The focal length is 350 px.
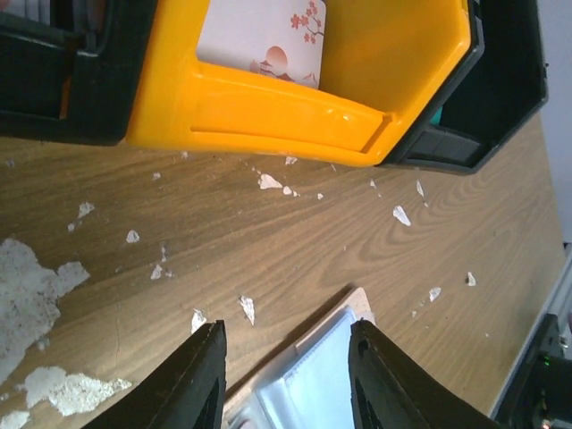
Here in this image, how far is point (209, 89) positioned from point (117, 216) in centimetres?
5.7

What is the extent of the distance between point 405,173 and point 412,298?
0.288 feet

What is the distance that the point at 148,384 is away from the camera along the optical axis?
2.43 inches

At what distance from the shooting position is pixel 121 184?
0.410 ft

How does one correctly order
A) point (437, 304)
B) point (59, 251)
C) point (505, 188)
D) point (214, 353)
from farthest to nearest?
point (505, 188) > point (437, 304) > point (59, 251) > point (214, 353)

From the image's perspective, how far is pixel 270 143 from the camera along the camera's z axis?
12.7cm

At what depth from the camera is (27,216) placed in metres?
0.106

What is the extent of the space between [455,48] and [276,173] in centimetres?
9.2

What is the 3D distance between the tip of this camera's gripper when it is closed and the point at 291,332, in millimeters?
79

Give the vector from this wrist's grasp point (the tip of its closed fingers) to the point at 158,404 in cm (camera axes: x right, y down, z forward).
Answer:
(-2.1, -0.4, -3.9)

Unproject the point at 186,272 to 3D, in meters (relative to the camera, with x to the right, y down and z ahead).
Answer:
(-0.039, 0.021, 0.138)

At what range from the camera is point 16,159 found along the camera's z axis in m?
0.106

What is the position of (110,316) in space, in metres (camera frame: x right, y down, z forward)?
(-0.060, 0.034, 0.119)

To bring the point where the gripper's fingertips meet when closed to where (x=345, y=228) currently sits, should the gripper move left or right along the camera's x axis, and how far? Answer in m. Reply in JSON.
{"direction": "right", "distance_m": 0.034}

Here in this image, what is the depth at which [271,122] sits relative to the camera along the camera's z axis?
12.2cm

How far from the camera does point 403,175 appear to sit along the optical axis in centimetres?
24.8

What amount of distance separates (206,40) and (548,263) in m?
0.536

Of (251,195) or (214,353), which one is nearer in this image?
(214,353)

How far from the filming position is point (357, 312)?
0.640ft

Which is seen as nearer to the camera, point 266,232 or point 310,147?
point 310,147

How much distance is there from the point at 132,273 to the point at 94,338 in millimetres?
24

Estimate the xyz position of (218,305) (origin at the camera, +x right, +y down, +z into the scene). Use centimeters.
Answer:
(-2.8, 3.6, 14.7)

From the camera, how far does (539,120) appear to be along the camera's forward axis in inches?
19.65

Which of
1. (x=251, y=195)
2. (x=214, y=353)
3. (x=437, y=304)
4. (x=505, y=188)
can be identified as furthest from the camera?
(x=505, y=188)

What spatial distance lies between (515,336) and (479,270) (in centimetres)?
11.3

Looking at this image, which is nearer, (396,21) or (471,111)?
(396,21)

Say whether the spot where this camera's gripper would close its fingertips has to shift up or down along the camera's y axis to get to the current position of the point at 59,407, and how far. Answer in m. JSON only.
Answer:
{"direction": "down", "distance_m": 0.025}
